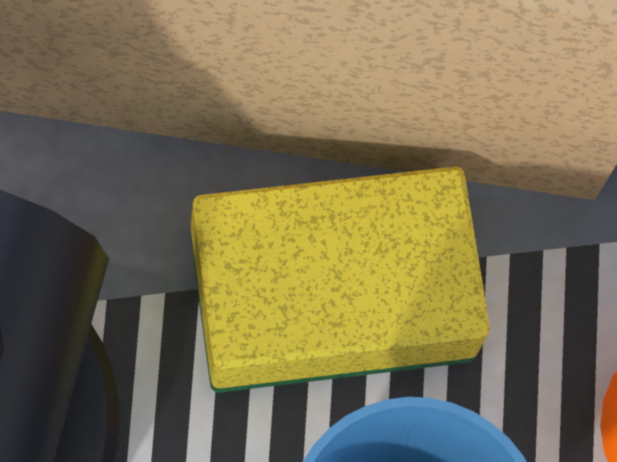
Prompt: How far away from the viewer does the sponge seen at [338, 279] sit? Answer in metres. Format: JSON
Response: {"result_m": 0.863}

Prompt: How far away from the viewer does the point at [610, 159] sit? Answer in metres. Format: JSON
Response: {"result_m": 0.876}

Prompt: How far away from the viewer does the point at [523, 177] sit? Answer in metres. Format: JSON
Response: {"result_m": 0.907}

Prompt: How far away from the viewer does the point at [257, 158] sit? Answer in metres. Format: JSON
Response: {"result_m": 0.916}

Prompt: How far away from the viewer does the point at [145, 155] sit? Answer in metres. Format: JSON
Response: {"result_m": 0.913}

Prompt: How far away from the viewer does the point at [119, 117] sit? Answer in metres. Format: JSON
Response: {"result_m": 0.903}

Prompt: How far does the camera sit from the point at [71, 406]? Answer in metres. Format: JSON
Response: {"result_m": 0.849}

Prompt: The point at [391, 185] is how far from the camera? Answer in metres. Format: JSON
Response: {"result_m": 0.875}

